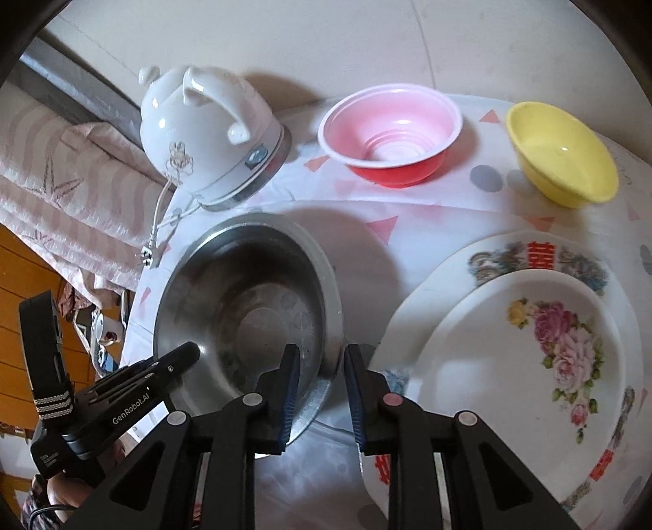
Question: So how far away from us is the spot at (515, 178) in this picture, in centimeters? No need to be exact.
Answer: ~15 cm

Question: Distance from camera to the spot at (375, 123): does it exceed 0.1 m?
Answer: yep

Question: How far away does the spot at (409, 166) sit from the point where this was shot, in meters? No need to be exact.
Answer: ~0.15 m

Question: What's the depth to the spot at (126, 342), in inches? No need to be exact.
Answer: ~12 in

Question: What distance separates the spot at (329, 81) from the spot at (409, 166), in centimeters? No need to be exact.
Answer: ~21 cm

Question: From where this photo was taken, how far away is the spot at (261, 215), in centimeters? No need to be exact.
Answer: ~17 cm

